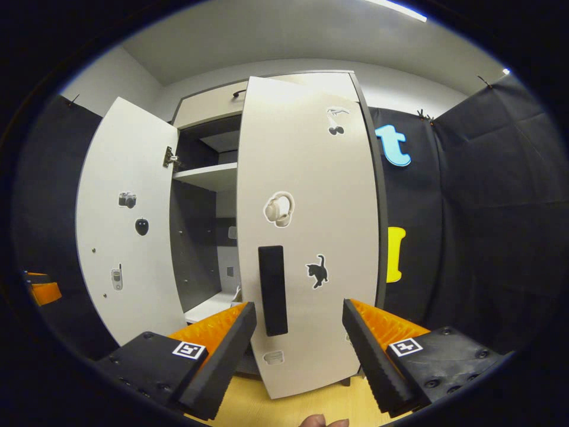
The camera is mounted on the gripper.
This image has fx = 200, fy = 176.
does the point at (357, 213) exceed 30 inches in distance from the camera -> no
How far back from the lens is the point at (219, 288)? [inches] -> The depth is 25.8 inches.
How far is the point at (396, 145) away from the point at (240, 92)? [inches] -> 33.2 inches
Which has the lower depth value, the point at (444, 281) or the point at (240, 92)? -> It looks like the point at (240, 92) is nearer.
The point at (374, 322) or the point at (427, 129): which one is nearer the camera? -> The point at (374, 322) is in front.
